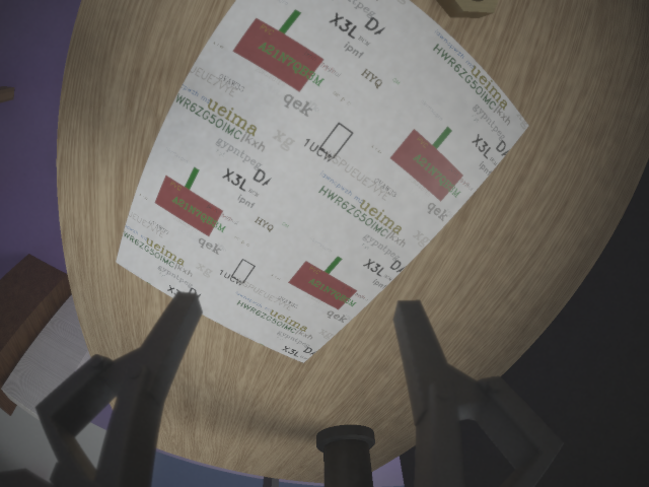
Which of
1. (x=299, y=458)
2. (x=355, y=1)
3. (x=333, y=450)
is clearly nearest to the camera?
(x=355, y=1)

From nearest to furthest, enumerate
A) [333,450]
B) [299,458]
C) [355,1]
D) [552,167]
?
[355,1] < [552,167] < [333,450] < [299,458]

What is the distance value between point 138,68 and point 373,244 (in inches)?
8.44

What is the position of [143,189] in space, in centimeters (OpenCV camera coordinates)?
(-13.7, -4.1, 18.8)

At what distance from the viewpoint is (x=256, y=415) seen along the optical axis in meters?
0.34

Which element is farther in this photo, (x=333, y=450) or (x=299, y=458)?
(x=299, y=458)

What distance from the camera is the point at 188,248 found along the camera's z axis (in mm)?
214

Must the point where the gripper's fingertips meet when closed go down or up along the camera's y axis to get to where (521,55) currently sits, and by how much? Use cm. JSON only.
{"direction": "up", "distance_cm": 15.6}

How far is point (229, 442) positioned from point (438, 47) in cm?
58.8

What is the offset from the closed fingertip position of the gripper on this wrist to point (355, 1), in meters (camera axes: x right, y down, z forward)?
(0.029, -0.168, 0.036)

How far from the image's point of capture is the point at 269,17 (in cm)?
13.7

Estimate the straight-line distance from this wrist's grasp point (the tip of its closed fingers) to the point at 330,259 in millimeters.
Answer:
125

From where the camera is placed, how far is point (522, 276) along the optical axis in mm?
236

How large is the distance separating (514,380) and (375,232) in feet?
1.64

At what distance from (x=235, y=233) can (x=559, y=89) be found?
0.911 ft

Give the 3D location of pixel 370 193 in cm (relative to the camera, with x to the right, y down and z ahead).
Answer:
(3.2, -3.4, 19.5)

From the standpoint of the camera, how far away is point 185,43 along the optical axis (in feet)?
0.46

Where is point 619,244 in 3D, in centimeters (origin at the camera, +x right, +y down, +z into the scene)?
(49.1, 0.1, 30.8)

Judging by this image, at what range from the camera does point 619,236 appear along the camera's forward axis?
1.016ft

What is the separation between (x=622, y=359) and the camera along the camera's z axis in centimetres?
24.7

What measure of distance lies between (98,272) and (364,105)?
279mm

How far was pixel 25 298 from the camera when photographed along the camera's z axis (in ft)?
3.46

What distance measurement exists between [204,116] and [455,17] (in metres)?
0.18

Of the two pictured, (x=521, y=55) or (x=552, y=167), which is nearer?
(x=521, y=55)

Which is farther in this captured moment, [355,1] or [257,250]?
[257,250]

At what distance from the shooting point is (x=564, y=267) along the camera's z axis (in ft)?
0.77

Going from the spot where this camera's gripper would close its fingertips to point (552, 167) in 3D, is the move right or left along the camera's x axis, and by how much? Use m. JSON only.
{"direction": "right", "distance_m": 0.198}
